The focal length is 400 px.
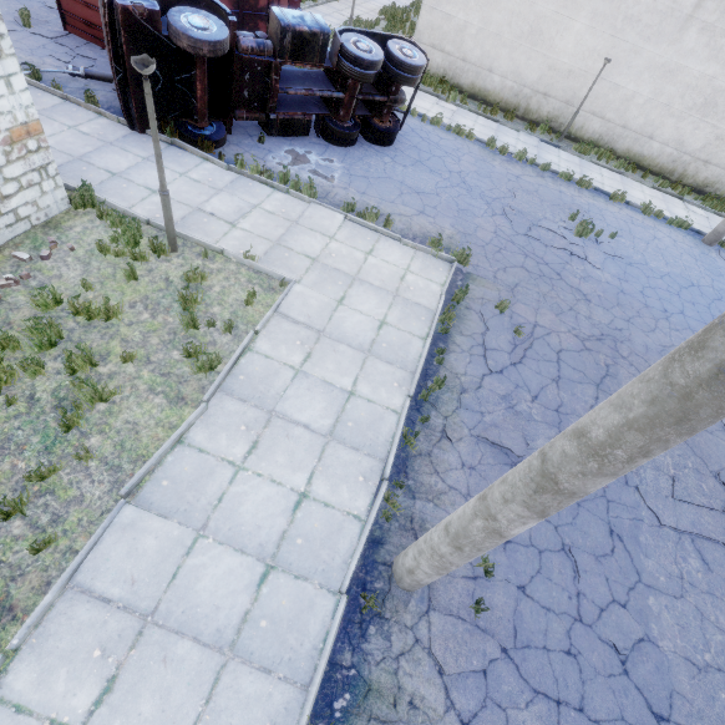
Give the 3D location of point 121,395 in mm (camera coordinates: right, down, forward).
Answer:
(-3647, 497, 6178)

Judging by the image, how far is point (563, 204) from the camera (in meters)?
14.1

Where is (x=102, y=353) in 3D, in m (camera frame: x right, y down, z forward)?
(-4.16, -0.15, 6.54)

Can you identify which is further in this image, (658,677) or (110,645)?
(658,677)

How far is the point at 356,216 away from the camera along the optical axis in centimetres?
1055

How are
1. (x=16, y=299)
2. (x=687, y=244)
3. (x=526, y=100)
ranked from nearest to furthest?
(x=16, y=299)
(x=687, y=244)
(x=526, y=100)

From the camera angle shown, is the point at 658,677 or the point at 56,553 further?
the point at 658,677

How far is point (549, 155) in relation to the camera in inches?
673

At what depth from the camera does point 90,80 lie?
38.3 ft

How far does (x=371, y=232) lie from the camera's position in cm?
1035

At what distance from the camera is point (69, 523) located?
198 inches

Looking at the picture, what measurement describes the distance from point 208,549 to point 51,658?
1703mm

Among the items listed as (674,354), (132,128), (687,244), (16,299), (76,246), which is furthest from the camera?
(687,244)

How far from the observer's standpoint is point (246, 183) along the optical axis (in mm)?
10354

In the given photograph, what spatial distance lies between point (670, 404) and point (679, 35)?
71.7 ft

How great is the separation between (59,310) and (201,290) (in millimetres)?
2244

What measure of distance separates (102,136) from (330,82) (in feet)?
21.1

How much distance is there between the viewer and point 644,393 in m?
2.03

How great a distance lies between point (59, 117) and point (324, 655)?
1313 cm

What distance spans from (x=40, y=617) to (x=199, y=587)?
1.57 m

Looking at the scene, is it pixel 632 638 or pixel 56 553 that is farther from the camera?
pixel 632 638

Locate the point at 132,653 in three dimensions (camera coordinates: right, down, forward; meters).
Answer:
(-2.49, 3.16, 4.44)

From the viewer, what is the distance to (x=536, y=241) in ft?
39.8
